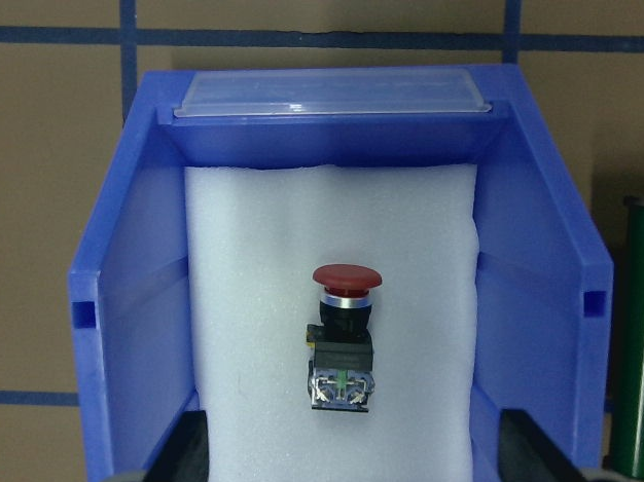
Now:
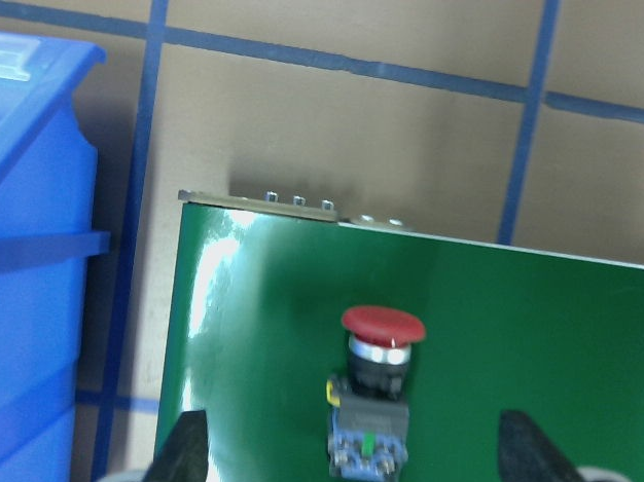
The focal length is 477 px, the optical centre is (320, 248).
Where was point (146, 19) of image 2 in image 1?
[500, 30]
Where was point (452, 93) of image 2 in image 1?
out of view
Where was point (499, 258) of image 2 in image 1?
out of view
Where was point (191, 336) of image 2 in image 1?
out of view
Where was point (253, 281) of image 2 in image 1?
out of view
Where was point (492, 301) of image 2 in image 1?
out of view
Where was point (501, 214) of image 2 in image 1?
out of view
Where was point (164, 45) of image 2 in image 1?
[520, 53]
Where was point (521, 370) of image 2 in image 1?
out of view
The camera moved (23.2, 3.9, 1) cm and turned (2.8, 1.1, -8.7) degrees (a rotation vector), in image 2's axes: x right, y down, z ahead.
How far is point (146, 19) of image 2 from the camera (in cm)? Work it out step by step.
Match in image 1: (500, 30)
Lens distortion: small
Corrected for the turn = (500, 30) rotated by (-2.8, -1.1, 8.7) degrees = (515, 87)
Shift in x = 515 - 146 = 369 px
Pixels from centre = 515 - 320 = 195 px
Depth = (focal length · move right - pixels from centre · move ahead) / shift = (477 · 23.2 - 195 · 1) / 369 = (11066.4 - 195) / 369 = 10871.4 / 369 = 29.5 cm
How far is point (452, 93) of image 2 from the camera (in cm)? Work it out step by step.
Match in image 1: out of view, so can't triangulate
Estimated depth ≈ 30.1 cm
